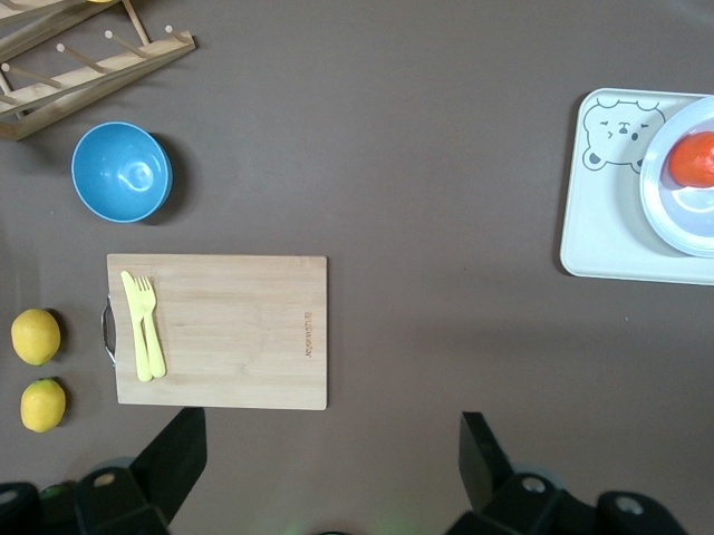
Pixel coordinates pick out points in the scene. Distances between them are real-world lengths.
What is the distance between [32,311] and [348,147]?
0.53 m

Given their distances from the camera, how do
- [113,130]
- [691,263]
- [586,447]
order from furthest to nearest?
[586,447]
[691,263]
[113,130]

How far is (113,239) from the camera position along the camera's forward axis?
0.65 metres

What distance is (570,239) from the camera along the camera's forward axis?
24.83 inches

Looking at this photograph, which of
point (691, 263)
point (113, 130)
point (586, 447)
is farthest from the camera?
point (586, 447)

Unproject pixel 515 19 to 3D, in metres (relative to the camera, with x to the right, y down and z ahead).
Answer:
(0.216, -0.351, 0.595)

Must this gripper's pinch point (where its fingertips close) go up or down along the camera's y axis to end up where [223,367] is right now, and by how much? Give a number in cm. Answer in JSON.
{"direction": "down", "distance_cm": 8.4}

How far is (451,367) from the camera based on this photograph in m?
0.67

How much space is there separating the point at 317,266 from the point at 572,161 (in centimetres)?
40.0

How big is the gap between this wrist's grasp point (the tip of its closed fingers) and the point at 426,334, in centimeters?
50.9

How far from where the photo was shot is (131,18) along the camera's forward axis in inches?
23.69

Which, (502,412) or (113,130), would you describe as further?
(502,412)

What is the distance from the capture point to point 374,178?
0.63 m

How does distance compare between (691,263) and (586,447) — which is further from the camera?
(586,447)

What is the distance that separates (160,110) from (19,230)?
285 millimetres

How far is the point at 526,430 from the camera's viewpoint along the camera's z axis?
0.68 meters

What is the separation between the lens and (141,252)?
0.65 metres

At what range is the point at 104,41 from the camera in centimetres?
61.1

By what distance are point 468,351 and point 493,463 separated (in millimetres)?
564

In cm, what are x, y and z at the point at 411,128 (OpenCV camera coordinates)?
(7.2, -20.6, 61.8)

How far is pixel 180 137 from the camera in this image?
0.63m

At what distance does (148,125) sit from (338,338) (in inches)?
16.53

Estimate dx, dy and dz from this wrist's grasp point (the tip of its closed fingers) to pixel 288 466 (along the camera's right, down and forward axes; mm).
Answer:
(-106, 251, 529)

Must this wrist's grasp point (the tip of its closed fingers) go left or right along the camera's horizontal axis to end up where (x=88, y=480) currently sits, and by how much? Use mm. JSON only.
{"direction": "left", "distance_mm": 56}

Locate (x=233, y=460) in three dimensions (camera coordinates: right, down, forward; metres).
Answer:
(-0.205, 0.305, 0.694)

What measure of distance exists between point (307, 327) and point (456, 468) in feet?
1.09

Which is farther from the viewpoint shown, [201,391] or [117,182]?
[201,391]
